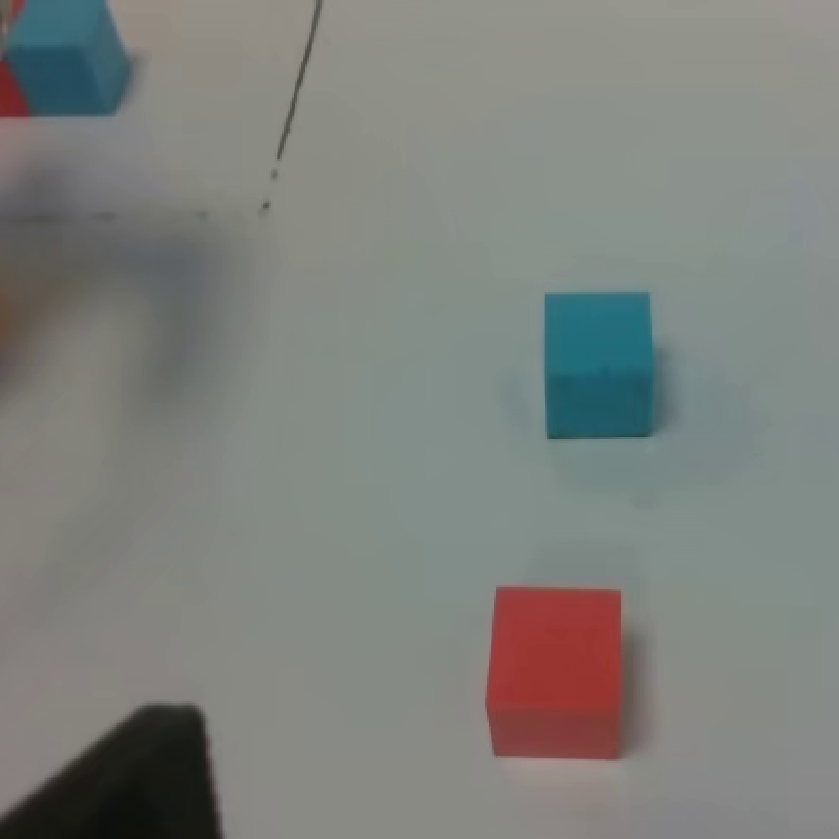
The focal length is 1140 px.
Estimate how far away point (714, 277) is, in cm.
46.8
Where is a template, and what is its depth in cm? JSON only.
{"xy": [59, 53], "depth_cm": 51.5}
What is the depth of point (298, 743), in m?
0.347
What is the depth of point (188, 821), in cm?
10.4
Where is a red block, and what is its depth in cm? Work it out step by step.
Location: (555, 667)
Edge pixels: (554, 588), (554, 756)
Span in pixels = 756 - 588 = 168 px
Physical span ≈ 5.0 cm
Distance = focal length * physical span / span in pixels = 1140 * 5.0 / 168 = 33.9 cm
